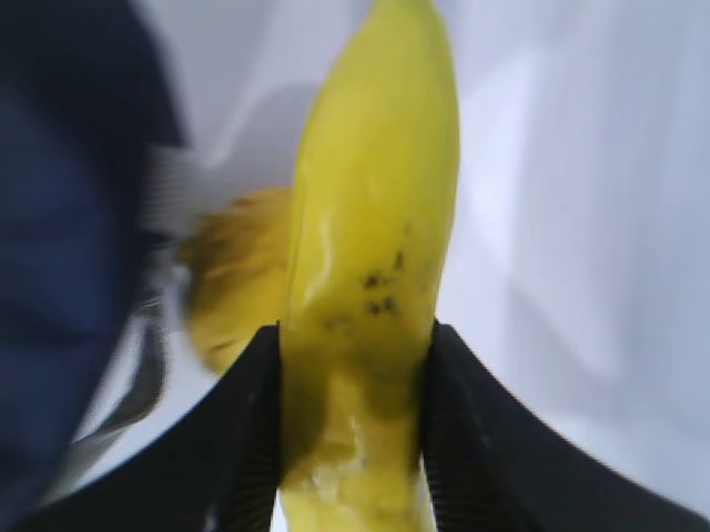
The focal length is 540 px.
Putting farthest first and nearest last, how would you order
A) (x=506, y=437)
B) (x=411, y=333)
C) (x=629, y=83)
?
(x=629, y=83), (x=411, y=333), (x=506, y=437)

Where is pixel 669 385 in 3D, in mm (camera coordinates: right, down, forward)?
(115, 51, 202)

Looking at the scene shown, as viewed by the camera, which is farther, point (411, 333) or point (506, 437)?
point (411, 333)

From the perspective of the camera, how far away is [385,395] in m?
0.101

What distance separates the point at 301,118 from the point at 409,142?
0.146 meters

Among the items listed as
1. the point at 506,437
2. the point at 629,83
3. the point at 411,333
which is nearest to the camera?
the point at 506,437

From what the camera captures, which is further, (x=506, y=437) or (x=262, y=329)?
(x=262, y=329)

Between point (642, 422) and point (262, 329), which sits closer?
point (262, 329)

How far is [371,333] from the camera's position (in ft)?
0.321

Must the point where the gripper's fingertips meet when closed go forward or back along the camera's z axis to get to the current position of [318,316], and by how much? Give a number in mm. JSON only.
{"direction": "back", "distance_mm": 24}

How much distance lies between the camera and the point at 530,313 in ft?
0.702

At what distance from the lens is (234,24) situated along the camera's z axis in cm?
23.4

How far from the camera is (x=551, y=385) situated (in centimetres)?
21.6

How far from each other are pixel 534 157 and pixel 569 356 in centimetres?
7.8

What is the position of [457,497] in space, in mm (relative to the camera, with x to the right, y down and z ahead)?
(16, 39, 85)

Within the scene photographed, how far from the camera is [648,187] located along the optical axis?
192 millimetres

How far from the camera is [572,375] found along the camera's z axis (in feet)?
0.698

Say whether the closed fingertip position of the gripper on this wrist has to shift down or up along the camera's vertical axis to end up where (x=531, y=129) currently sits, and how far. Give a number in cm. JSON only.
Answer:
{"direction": "up", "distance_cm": 6.8}

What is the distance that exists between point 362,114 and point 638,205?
0.458 ft

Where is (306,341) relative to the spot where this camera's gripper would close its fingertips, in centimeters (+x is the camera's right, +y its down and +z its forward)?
(-0.8, -0.8, -2.2)

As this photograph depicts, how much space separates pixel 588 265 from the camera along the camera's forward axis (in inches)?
8.02

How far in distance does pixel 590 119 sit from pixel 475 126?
1.58 inches

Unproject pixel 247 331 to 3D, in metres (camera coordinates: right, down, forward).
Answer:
(-0.038, 0.030, 0.188)

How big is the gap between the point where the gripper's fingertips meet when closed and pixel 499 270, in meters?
0.111

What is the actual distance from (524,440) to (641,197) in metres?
0.147

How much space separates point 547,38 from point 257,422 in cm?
16.9

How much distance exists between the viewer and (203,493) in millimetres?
63
